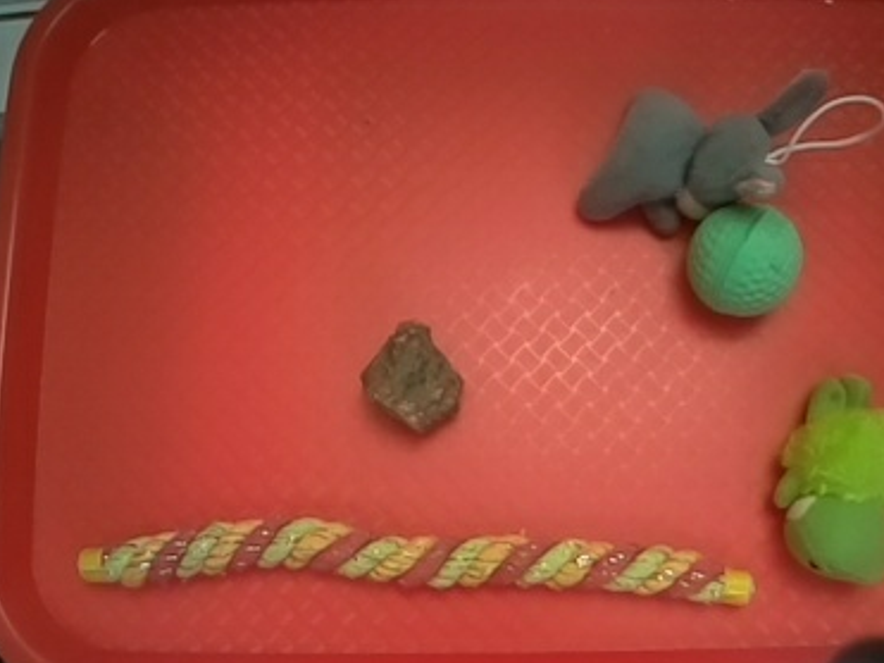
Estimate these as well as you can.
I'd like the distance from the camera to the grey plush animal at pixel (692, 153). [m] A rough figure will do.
0.29 metres.
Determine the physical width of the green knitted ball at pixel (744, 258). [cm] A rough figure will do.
4 centimetres.
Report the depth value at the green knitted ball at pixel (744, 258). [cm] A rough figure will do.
28 centimetres.
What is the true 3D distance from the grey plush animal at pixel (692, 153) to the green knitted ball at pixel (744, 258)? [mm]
46 millimetres.
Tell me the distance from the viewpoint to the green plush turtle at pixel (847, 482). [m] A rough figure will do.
0.27 metres.
